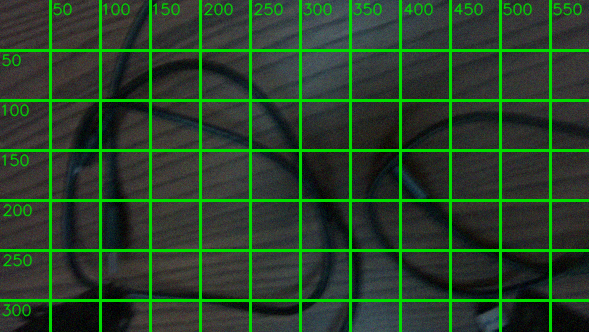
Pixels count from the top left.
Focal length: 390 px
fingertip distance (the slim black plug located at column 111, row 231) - 16.2 centimetres
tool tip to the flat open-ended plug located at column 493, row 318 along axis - 7.5 centimetres
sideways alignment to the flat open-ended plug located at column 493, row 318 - right: 8.6 centimetres
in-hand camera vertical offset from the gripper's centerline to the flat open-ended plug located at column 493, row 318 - down: 8.1 centimetres
